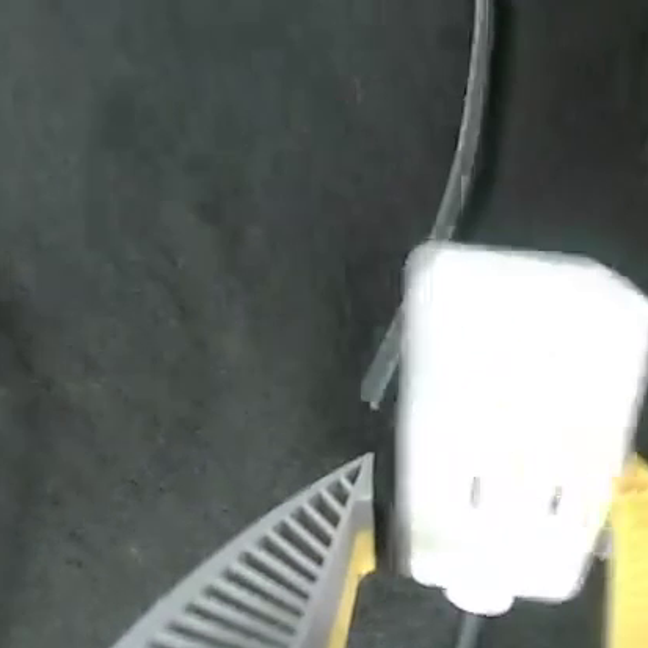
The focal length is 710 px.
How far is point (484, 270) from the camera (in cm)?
10.3
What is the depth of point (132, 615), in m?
0.136
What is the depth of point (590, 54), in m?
0.110
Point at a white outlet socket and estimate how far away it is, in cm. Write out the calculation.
Location: (523, 408)
Edge pixels: (396, 422), (632, 443)
Size in pixels = √((632 − 396)² + (443 − 422)²) = 237 px
Real size ≈ 3.6 cm
Distance from the camera = focal length × real size / size in pixels = 710 × 3.6 / 237 = 10.8 cm
